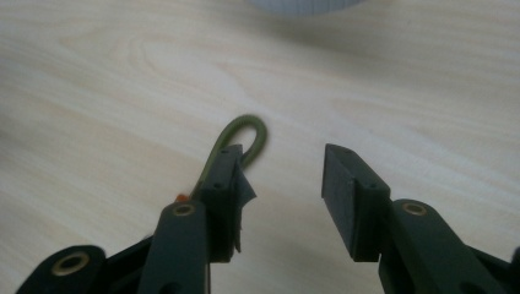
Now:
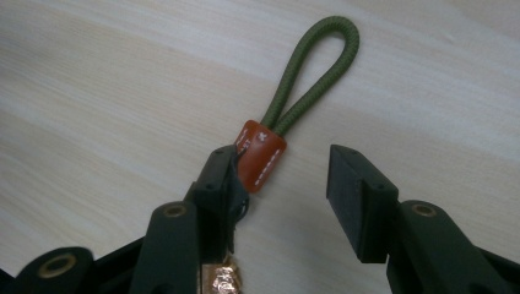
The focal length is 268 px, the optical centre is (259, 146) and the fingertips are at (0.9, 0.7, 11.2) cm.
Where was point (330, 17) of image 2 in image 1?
[246, 113]
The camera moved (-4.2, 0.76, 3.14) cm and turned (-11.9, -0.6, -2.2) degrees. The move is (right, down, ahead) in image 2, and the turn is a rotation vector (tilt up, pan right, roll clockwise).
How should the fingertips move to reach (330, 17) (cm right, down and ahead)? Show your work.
Same point in image 1: (246, 113)
Lens distortion: small
Without the rotation = (246, 113) rotated by (11.9, 0.6, 2.2) degrees = (251, 54)
Parallax in x = 251 - 330 = -79 px
Pixels from centre = 251 - 259 = -8 px
Depth = (focal length × move right - pixels from centre × move ahead) / parallax = (268 × (-4.2) - (-8) × 3.14) / (-79) = (-1125.6 - (-25.12)) / (-79) = -1100.48 / (-79) = 13.9 cm
Right of the camera = (x - centre x) × depth / focal length = (330 - 259) × 13.9 / 268 = 3.7 cm
Down from the camera = (y - centre y) × depth / focal length = (17 - 146) × 13.9 / 268 = -6.7 cm
Offset = (right, down, depth) - fingertips = (3.7, -6.7, 13.9) - (0.9, 0.7, 11.2) = (2.8, -7.4, 2.7) cm
Between the fingers? no
